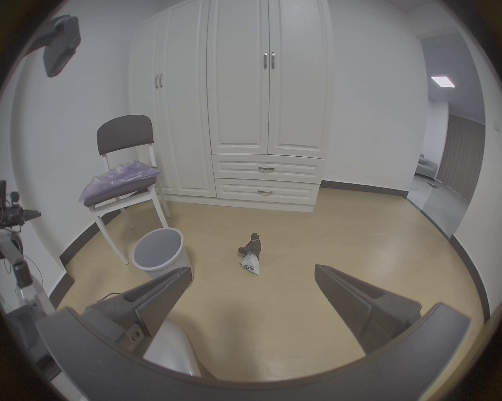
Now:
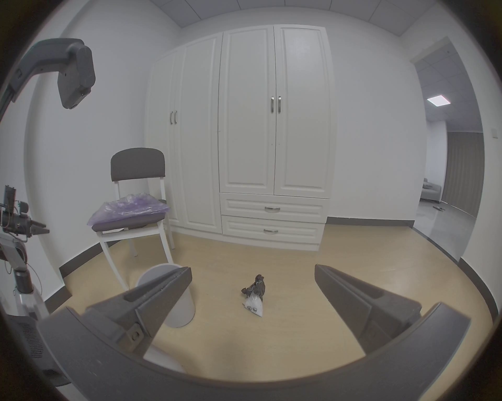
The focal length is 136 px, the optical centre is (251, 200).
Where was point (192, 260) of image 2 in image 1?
[188, 226]
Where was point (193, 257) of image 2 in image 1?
[188, 222]
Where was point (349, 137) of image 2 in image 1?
[347, 100]
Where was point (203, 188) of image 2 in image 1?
[194, 151]
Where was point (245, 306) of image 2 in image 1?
[242, 265]
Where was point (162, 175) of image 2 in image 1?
[151, 142]
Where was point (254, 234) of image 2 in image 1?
[249, 196]
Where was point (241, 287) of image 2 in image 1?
[237, 247]
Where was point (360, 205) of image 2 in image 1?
[355, 171]
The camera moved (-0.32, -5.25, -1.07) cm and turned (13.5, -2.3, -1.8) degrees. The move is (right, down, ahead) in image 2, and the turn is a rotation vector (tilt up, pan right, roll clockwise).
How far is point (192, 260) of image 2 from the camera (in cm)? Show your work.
In image 1: (188, 226)
Lens distortion: too large to triangulate
Depth by eye ≈ 88.5 cm
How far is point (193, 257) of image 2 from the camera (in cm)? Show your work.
In image 1: (188, 222)
Lens distortion: too large to triangulate
Depth by eye ≈ 92.4 cm
